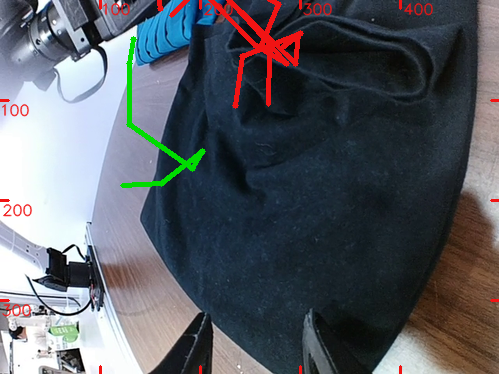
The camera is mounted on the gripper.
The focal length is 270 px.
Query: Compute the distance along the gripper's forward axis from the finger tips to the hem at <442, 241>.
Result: 1 cm
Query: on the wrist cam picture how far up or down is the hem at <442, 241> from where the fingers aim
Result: Up: 3 cm
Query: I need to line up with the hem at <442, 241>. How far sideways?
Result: Right: 8 cm
